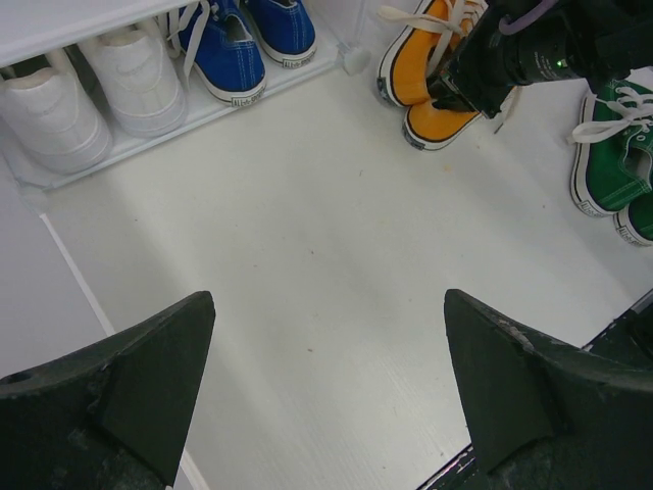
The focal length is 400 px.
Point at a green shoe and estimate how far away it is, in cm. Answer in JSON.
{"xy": [634, 222], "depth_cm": 49.1}
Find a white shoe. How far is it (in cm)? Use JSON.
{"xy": [130, 61], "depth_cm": 34.6}
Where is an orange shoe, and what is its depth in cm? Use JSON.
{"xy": [406, 63], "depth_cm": 45.4}
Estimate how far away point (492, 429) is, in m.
0.100
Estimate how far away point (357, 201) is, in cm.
46.4
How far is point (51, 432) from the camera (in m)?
0.068
